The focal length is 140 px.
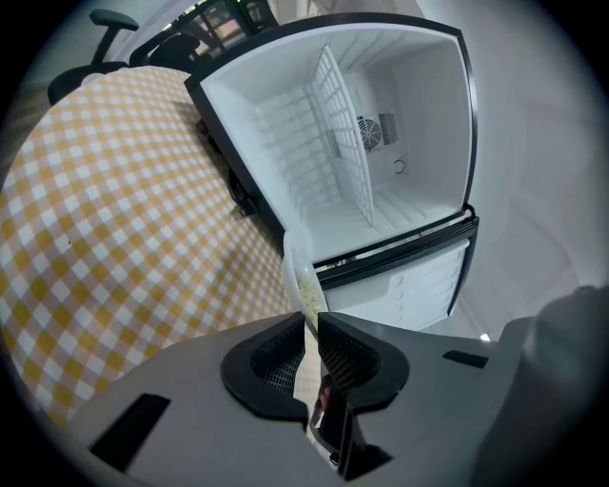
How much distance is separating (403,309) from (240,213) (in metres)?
0.481

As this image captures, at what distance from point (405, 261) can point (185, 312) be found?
0.353m

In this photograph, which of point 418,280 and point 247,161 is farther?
point 418,280

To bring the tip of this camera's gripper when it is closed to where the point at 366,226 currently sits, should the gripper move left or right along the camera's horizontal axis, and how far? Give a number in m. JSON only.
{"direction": "right", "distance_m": 0.132}

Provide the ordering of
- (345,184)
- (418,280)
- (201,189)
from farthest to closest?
(345,184) → (418,280) → (201,189)

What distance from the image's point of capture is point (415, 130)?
27.6 cm

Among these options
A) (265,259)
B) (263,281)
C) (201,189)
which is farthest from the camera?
(265,259)

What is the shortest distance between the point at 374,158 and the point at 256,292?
17.78 inches

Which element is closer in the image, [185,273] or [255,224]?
[185,273]

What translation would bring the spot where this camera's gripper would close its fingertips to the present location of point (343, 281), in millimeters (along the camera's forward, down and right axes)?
(180, 26, 67)

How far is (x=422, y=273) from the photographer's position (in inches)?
11.42

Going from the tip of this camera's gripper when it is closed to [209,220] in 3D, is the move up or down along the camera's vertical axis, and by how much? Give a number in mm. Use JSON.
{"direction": "up", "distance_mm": 82}

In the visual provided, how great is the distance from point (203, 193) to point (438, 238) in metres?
0.429

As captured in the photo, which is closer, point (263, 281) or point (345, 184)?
point (263, 281)

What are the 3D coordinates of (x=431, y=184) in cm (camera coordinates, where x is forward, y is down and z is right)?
(31.2, -16.4, 34.3)

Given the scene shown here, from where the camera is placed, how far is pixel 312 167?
37.9 centimetres

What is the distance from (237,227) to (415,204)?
1.327ft

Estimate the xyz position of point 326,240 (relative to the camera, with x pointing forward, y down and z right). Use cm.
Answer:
(35.1, -0.7, 4.6)

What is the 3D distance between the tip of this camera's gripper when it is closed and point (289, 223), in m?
0.195

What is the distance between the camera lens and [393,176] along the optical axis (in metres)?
0.399

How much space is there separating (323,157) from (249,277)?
35.4 centimetres

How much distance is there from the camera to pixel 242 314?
156mm

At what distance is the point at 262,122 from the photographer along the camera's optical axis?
28.2 centimetres

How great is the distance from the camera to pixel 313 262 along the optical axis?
323 mm

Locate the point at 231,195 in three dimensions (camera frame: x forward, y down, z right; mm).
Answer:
(215, -79, -126)

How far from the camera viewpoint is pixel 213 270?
0.142 meters

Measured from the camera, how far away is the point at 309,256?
0.327 m
